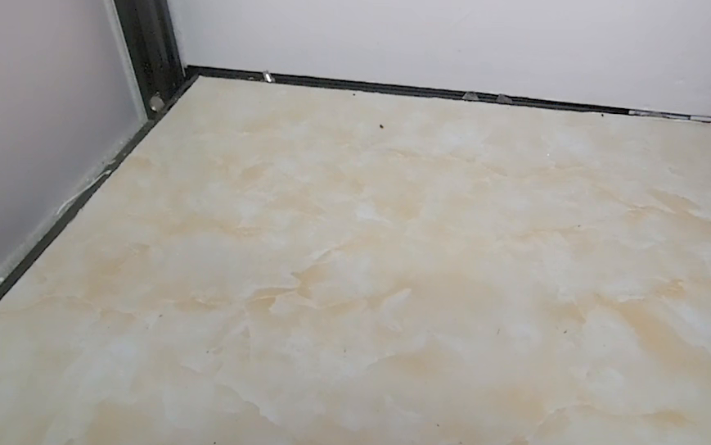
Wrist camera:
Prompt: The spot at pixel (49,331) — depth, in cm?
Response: 24.3cm

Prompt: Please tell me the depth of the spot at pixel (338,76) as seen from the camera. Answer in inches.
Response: 18.3in

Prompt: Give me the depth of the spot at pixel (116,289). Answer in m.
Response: 0.262m

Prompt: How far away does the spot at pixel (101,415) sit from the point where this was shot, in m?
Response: 0.212m

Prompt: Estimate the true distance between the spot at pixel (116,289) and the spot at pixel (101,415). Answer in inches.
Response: 2.6in

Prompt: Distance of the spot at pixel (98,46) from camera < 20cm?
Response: nope

